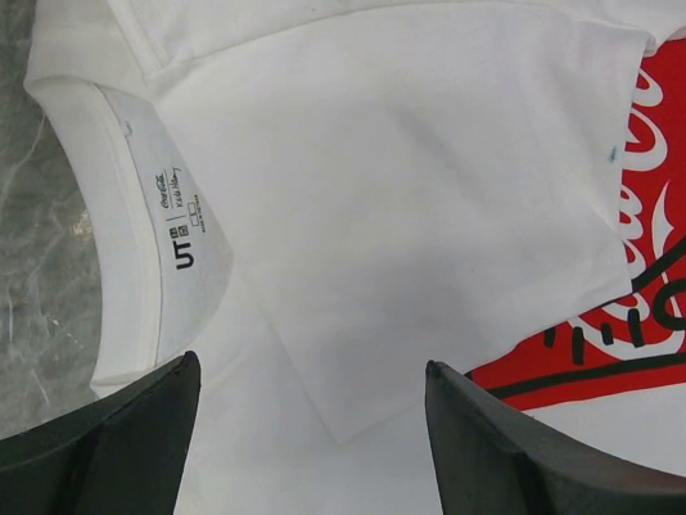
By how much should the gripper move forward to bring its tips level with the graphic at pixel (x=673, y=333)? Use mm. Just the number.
86
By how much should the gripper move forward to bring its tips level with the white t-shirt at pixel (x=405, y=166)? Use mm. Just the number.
135
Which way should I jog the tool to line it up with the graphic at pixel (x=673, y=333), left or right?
right
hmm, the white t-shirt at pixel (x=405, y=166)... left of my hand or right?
right
